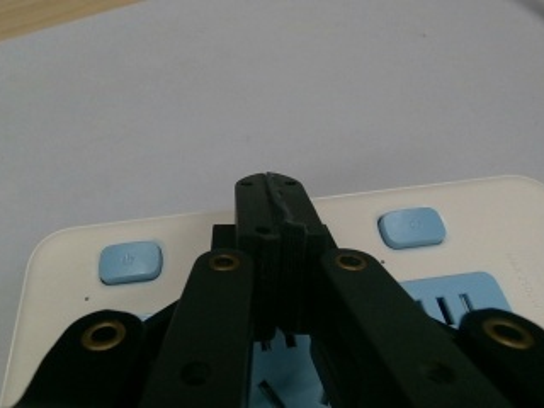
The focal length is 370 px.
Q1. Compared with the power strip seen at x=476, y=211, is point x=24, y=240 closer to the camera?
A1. no

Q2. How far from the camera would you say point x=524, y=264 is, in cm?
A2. roughly 10.9 centimetres

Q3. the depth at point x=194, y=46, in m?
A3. roughly 0.205 metres

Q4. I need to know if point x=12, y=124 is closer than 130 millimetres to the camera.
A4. no

